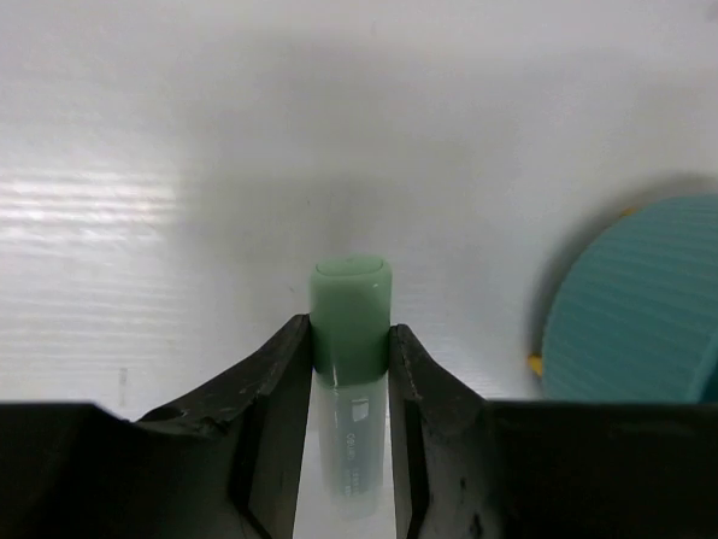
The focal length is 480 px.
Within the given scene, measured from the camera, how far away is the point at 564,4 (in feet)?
0.684

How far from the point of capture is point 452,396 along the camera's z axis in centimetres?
8.6

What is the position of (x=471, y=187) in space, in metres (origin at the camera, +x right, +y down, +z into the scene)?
(0.051, -0.037, 0.213)

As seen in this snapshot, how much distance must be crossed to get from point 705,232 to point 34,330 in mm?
251

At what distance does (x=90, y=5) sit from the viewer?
0.163 metres

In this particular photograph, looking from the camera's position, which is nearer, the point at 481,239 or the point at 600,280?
the point at 600,280

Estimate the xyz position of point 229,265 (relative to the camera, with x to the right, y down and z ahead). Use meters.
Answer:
(-0.052, -0.001, 0.191)

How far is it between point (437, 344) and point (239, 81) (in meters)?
0.142

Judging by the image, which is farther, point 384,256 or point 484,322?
point 484,322

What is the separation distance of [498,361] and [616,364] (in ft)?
0.229

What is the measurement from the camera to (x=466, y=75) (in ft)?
0.665

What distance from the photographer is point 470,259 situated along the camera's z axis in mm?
220

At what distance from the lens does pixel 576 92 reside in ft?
0.716

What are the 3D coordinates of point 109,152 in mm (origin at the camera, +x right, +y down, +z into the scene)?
(-90, -42, 173)

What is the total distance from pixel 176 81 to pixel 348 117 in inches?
2.58

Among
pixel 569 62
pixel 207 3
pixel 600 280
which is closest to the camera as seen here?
pixel 207 3

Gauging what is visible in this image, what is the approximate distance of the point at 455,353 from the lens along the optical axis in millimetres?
227

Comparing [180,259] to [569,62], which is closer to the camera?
[180,259]

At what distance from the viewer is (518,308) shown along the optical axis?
232 mm

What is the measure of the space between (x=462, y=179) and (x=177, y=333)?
13.8 cm

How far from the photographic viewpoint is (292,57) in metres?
0.183

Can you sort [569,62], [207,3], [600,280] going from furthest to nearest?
1. [569,62]
2. [600,280]
3. [207,3]

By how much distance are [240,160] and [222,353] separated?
0.079 metres
